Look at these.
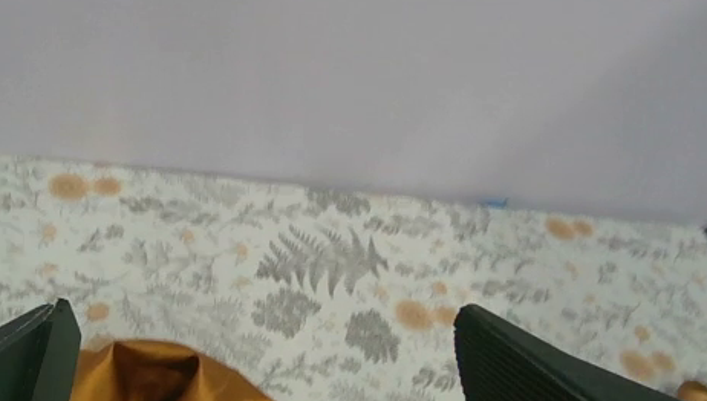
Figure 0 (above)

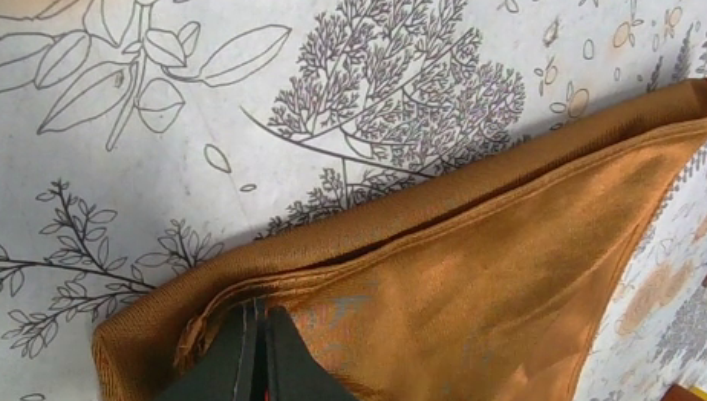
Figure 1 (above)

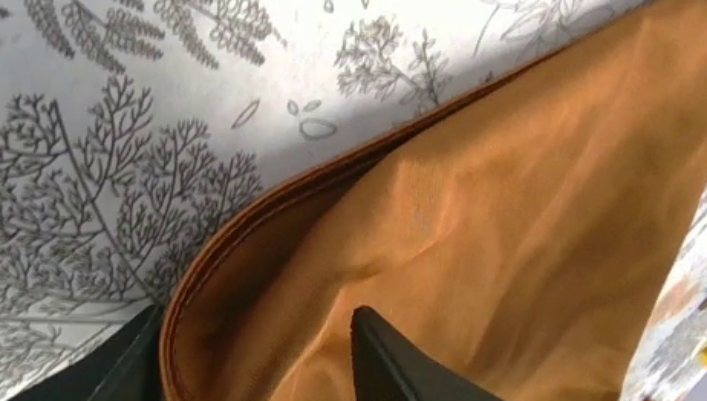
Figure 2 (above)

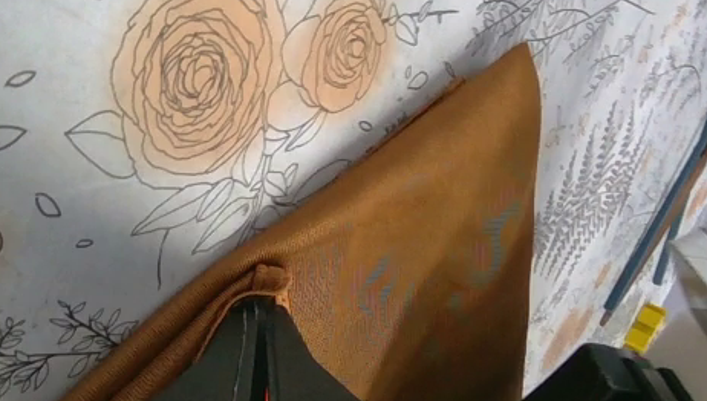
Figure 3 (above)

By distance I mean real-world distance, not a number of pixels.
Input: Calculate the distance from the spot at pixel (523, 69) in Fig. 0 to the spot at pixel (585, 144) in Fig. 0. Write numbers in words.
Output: Sixteen centimetres.
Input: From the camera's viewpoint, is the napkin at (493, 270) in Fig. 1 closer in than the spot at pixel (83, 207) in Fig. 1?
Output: No.
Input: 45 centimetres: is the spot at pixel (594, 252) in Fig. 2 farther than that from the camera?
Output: No.
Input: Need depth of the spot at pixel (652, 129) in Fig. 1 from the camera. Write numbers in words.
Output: Twenty-three centimetres.
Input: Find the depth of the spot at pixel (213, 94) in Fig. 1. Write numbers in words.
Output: Twelve centimetres.
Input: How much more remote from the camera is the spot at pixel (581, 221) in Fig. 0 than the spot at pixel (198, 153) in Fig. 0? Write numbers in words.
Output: Twenty centimetres.
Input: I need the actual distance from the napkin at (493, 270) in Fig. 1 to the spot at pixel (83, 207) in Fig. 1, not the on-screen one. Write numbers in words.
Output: Fourteen centimetres.
